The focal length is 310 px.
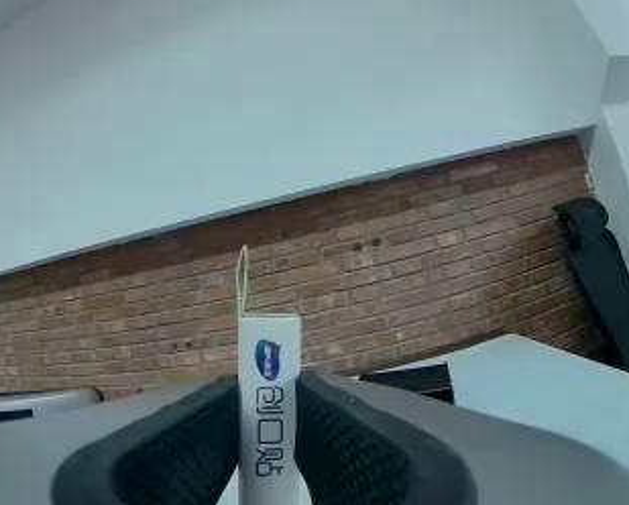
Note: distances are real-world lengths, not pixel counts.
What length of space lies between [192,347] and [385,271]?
784mm

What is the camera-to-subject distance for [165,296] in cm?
112.8

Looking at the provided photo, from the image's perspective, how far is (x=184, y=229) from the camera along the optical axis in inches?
44.71

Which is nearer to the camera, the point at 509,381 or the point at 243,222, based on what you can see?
the point at 509,381

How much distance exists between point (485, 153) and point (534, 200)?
0.902ft

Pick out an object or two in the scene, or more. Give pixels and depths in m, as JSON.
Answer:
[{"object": "slim white-and-green cardboard bandage box", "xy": [269, 451], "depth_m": 0.104}]

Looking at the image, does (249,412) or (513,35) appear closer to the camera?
(249,412)

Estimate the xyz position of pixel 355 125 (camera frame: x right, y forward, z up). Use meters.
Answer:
(0.146, 1.002, 0.432)

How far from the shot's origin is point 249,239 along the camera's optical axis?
1131 mm

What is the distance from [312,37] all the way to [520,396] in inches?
51.32

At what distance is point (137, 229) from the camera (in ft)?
3.287

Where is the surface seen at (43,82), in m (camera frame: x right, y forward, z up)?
(-1.325, 1.038, 0.829)

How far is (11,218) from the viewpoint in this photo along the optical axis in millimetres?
1017

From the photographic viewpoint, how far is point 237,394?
0.103m

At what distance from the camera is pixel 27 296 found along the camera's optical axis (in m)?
1.140

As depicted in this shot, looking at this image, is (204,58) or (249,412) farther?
(204,58)

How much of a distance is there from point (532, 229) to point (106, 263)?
5.737ft

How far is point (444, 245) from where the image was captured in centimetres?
111.6
